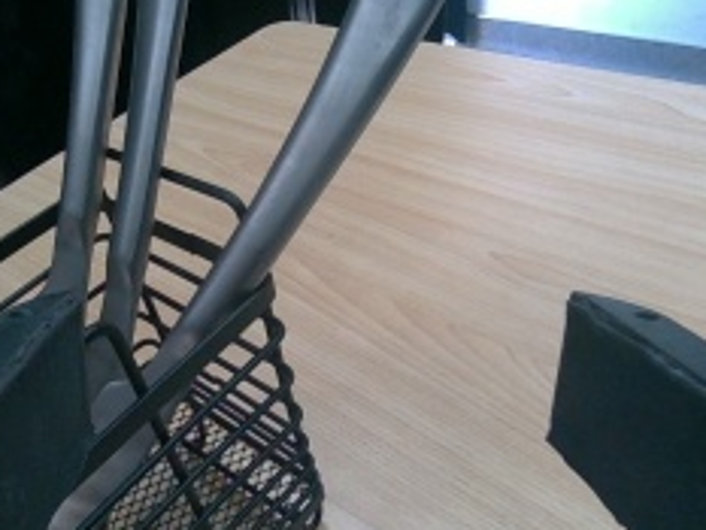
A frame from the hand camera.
Of the spot at (492,83) and the spot at (552,53), the one nearer the lens is the spot at (492,83).
Seen from the camera, of the spot at (22,68) and the spot at (280,310) the further one is the spot at (22,68).
Taking depth into account, the spot at (280,310) and the spot at (1,231) are 0.216 metres apart.
When the spot at (237,113) and the spot at (1,231) are compared by camera distance, the farther is the spot at (237,113).
The spot at (434,59) is at a depth of 0.534 metres.
A string stretched from the spot at (492,83) to the spot at (22,68) would measure 0.984 metres.
